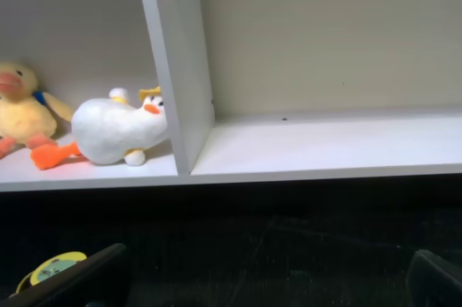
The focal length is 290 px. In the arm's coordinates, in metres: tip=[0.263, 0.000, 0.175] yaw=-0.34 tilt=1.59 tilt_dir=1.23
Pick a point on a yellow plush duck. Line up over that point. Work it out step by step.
Yellow plush duck: at (26, 123)
Spot straight below the gripper: below the picture
Gap right in the picture ≈ -0.331 m
Gap up in the picture ≈ 0.284 m
Picture right, in the arm's axes = (cos(yaw), sin(yaw)) = (cos(-0.34), sin(-0.34)) = (0.943, -0.333)
Picture up, in the arm's axes = (-sin(yaw), cos(yaw)) = (0.333, 0.943)
Move = gap right × picture right + gap up × picture up = -0.331 × (0.943, -0.333) + 0.284 × (0.333, 0.943) = (-0.218, 0.378) m
Goal = tip + move = (0.263, 0.000) + (-0.218, 0.378) = (0.045, 0.378) m
Length of the move = √((-0.218)² + 0.378²) = 0.436 m
Lined up already (within 0.02 m)? 0.436 ≥ 0.02, so no
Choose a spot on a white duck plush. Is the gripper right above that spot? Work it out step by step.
White duck plush: at (116, 129)
Spot straight below the gripper: below the picture
Gap right in the picture ≈ -0.174 m
Gap up in the picture ≈ 0.222 m
Picture right, in the arm's axes = (cos(yaw), sin(yaw)) = (cos(-0.34), sin(-0.34)) = (0.943, -0.333)
Picture up, in the arm's axes = (-sin(yaw), cos(yaw)) = (0.333, 0.943)
Move = gap right × picture right + gap up × picture up = -0.174 × (0.943, -0.333) + 0.222 × (0.333, 0.943) = (-0.090, 0.267) m
Goal = tip + move = (0.263, 0.000) + (-0.090, 0.267) = (0.173, 0.267) m
Length of the move = √((-0.090)² + 0.267²) = 0.282 m
Lined up (within 0.02 m)? 0.282 ≥ 0.02, so no
